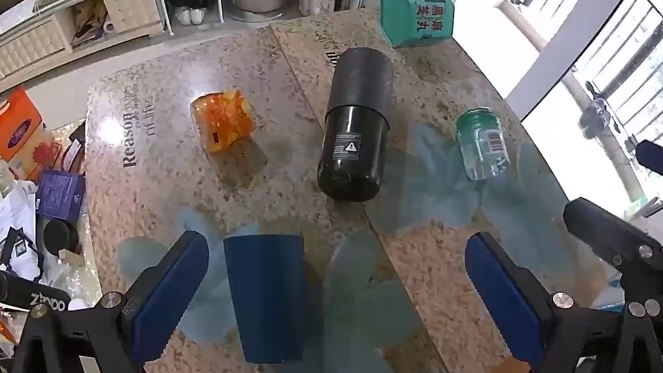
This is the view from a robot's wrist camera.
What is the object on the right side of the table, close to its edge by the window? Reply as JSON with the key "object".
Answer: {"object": "green and silver can"}
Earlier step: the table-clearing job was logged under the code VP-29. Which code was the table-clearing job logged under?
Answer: The table-clearing job was logged under the code VP-29.
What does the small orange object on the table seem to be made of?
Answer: It seems to be made of translucent orange plastic or glass.
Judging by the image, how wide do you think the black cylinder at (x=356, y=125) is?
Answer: about 69 mm
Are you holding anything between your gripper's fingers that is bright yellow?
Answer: No, there is nothing bright yellow between the gripper's fingers.
